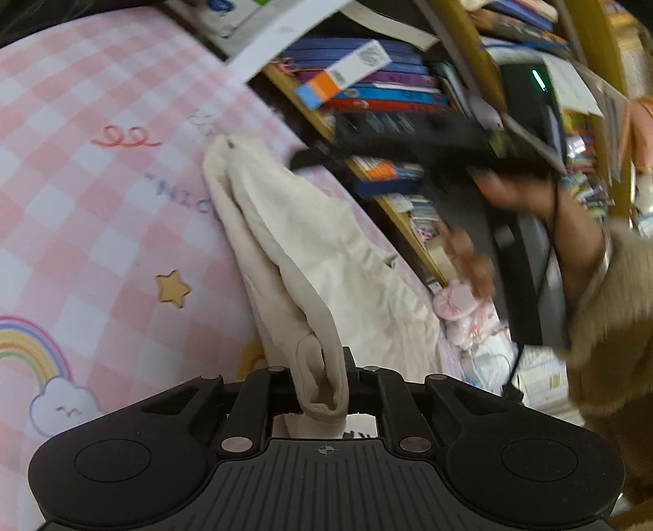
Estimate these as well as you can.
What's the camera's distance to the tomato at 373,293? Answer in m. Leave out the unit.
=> Not visible
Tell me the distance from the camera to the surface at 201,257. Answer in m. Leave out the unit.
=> 0.203
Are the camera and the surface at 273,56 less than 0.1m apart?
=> No
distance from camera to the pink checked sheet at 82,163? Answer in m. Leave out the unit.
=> 0.139
